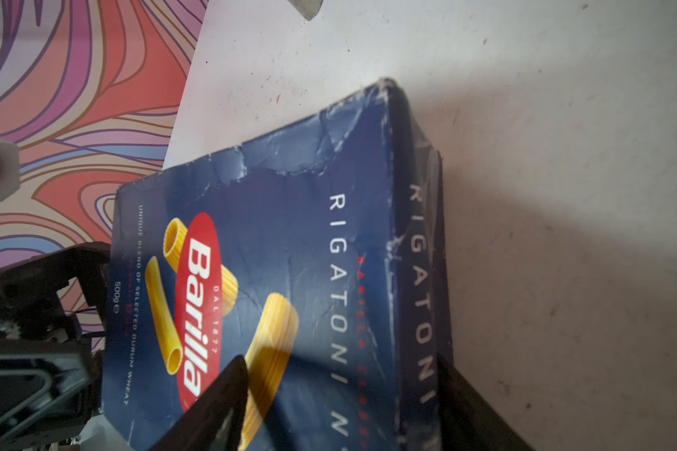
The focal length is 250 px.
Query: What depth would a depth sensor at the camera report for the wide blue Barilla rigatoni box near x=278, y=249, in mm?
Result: 88
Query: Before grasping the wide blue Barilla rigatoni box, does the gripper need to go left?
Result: Yes.
